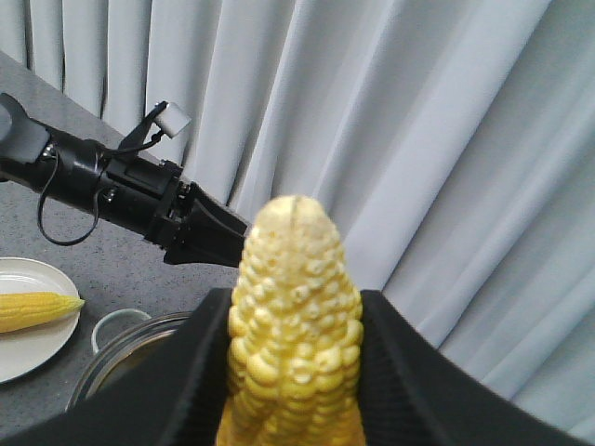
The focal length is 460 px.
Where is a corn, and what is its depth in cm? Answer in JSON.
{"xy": [296, 330], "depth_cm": 10.0}
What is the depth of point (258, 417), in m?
0.103
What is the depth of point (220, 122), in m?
0.803
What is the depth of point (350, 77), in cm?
67.5
